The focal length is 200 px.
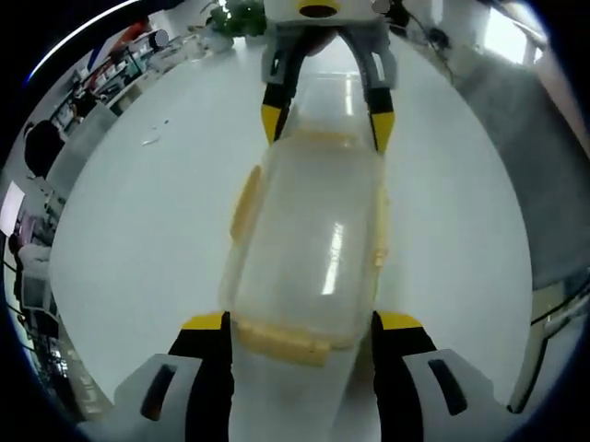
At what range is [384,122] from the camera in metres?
0.15

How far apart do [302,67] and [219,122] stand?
0.704 feet

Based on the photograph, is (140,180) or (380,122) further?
(140,180)

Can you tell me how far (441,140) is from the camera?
183 mm

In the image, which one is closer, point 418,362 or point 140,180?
point 418,362

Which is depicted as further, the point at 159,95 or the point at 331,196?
the point at 159,95

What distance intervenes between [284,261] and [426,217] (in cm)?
12.6

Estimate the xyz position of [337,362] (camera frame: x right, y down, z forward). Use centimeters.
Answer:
(2.5, 9.7, 10.8)

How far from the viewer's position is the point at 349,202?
159 mm

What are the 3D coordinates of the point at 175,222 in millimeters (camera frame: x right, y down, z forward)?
(-130, 0, 173)

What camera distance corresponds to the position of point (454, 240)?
0.13m

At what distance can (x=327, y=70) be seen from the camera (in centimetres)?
28.4

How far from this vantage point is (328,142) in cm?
19.1

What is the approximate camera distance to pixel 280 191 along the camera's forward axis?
17.0 cm

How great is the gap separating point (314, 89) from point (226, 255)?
26.2cm

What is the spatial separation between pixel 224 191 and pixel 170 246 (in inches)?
3.13

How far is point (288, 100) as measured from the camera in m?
0.16
